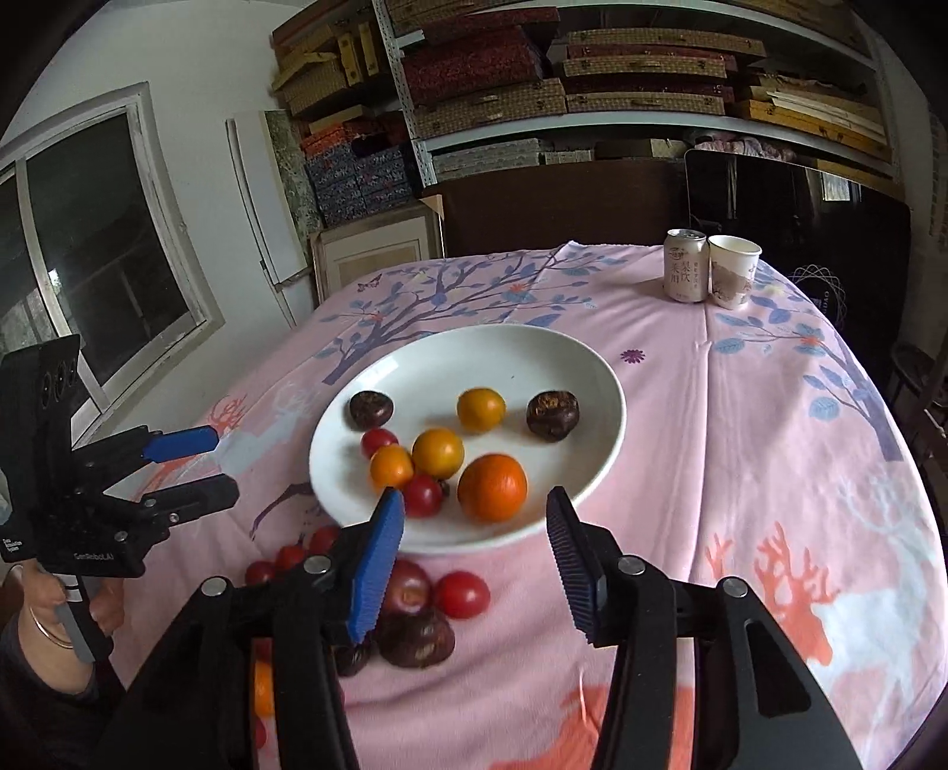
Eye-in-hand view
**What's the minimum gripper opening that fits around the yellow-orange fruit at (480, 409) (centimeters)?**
3.9 centimeters.

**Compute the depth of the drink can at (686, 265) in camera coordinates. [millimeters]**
380 millimeters.

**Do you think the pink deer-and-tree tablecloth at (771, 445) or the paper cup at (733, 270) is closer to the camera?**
The pink deer-and-tree tablecloth.

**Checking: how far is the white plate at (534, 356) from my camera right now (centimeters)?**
35.0 centimeters.

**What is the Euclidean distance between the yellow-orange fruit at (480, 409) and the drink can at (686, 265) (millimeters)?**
328 millimeters.

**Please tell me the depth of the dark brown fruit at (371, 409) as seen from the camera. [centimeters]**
31.8 centimeters.

